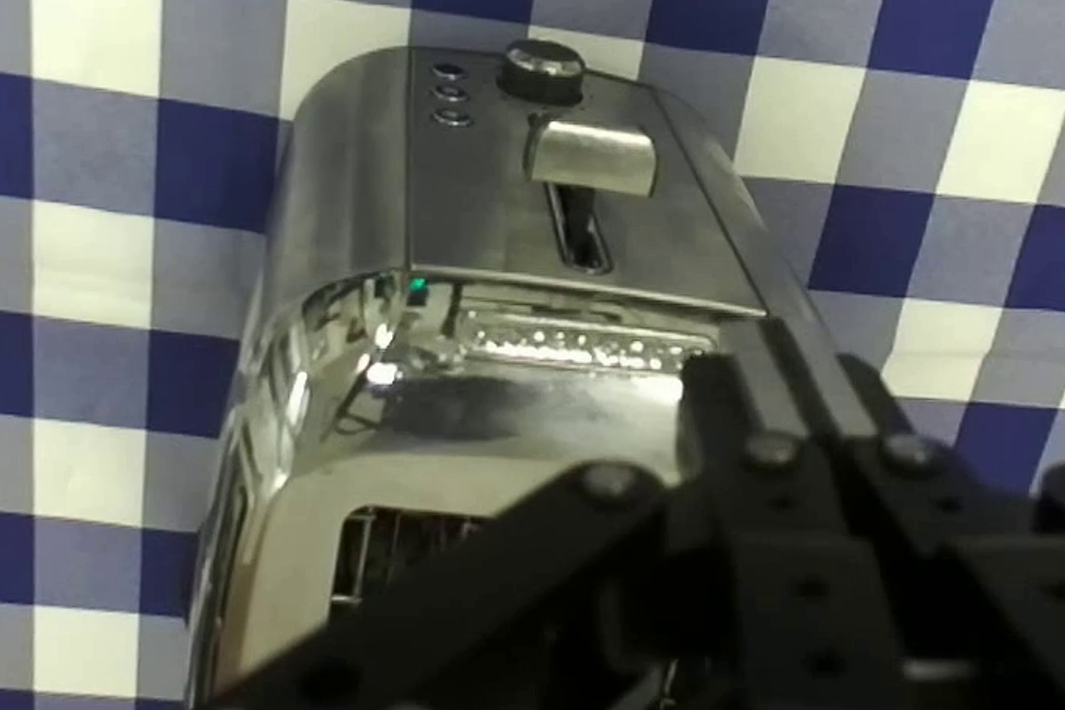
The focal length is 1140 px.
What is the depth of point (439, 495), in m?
0.233
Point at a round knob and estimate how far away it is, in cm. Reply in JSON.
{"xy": [542, 73], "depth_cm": 33.6}
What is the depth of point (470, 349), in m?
0.233
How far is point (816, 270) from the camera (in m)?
0.436
